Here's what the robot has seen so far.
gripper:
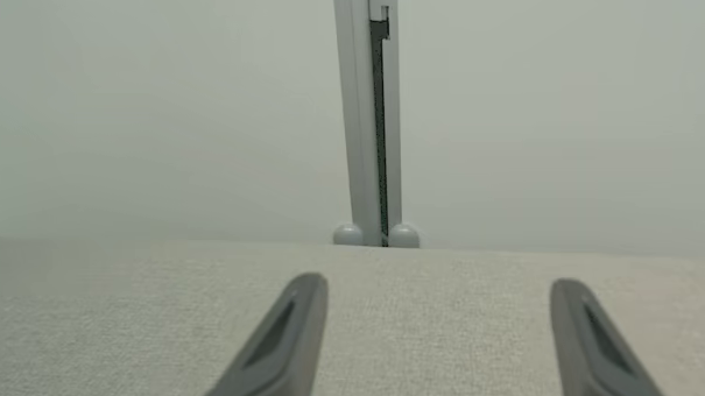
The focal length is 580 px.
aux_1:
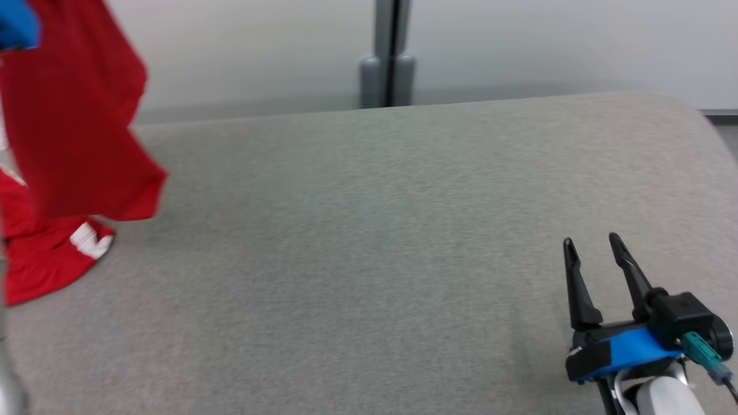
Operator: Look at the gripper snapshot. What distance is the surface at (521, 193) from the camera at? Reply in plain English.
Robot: The surface at (521, 193) has a depth from the camera of 67.5 centimetres.
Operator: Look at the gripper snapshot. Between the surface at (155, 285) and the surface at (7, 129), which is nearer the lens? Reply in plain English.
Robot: Depth-wise, of the surface at (7, 129) and the surface at (155, 285), the nearer is the surface at (155, 285).
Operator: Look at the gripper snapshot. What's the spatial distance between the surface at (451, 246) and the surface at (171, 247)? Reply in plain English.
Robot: The Euclidean distance from the surface at (451, 246) to the surface at (171, 247) measures 37.3 centimetres.
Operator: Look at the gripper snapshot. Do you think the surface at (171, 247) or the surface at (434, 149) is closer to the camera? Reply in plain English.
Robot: Of the surface at (171, 247) and the surface at (434, 149), the lower depth value goes to the surface at (171, 247).
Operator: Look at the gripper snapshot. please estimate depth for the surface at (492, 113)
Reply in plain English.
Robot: The camera depth at the surface at (492, 113) is 64.8 centimetres.
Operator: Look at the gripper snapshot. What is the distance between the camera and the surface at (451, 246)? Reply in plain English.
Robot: From the lens, the surface at (451, 246) is about 72.9 centimetres away.
